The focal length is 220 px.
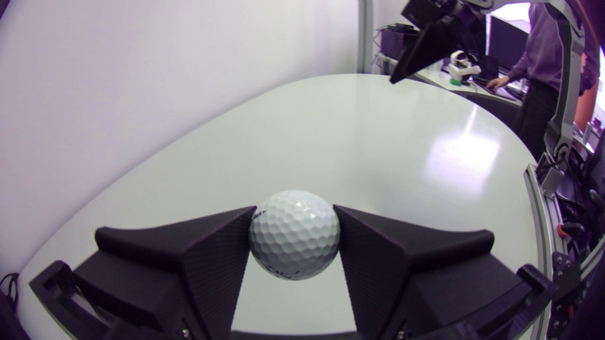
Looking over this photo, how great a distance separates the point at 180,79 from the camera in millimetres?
488

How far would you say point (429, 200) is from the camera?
0.999ft

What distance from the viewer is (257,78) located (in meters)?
0.72

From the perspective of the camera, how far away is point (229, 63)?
1.978ft

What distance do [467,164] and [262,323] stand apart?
48.9cm

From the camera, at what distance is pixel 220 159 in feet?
1.45

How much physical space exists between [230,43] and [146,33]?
0.887 feet

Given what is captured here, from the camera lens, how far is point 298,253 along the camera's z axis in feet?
0.33

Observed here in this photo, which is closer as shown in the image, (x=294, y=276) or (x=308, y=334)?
(x=294, y=276)

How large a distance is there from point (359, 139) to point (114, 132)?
58.2 centimetres

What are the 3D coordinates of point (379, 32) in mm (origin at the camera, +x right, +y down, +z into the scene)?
(606, -859, 1250)

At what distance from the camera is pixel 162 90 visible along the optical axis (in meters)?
0.46

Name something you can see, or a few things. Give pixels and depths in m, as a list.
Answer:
- white golf ball (294,235): 0.102 m

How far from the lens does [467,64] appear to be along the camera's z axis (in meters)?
0.82

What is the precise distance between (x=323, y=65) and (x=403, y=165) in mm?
820

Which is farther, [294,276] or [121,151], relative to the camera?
[121,151]

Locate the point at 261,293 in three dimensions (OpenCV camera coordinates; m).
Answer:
(-0.039, 0.166, 0.217)

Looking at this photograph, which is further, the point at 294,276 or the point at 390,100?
the point at 390,100
